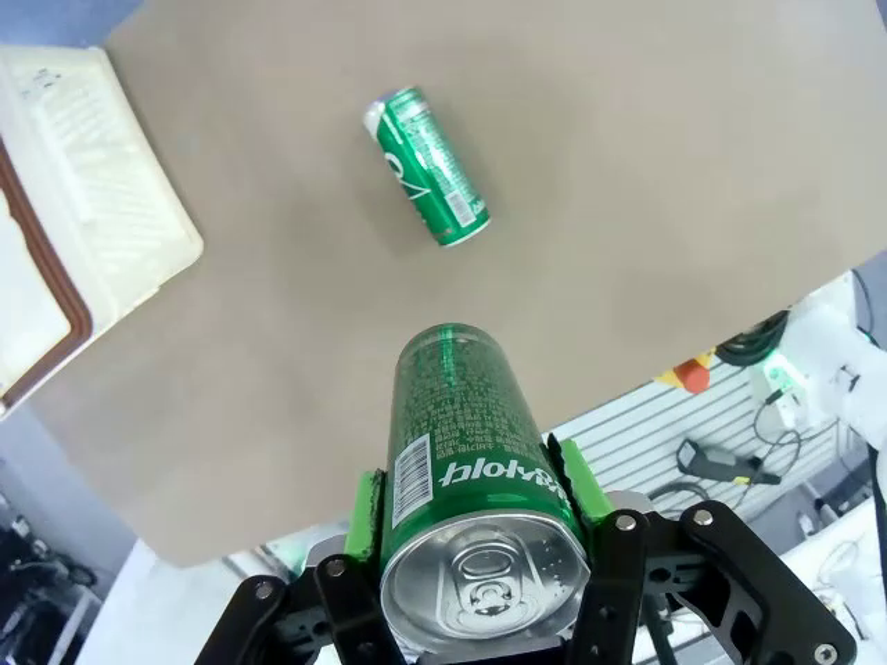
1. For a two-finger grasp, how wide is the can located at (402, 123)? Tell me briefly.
The can located at (402, 123): about 4.9 centimeters.
